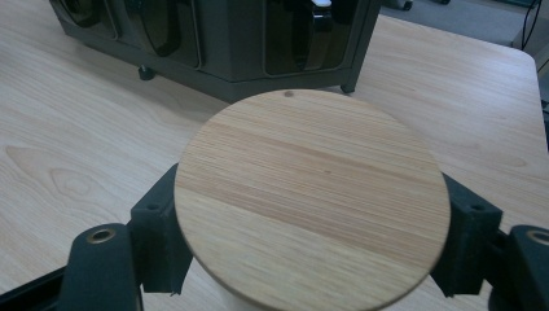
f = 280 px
Prompt: I'd like the distance from the camera to the spot at (544, 160). Measure in inches.
Response: 10.1 inches

Prompt: The spot at (531, 25) vs the spot at (172, 106): is the first one farther from the camera? Answer yes or no.
Response: yes

Prompt: Estimate the camera's range to the spot at (214, 31). Measure in inches.
Response: 8.7 inches

Prompt: Camera-to-spot at (537, 110) range in inches?
Response: 11.9 inches

Prompt: Which is closer to where the photo was taken from, the spot at (51, 47) or the spot at (219, 87)?
Response: the spot at (219, 87)

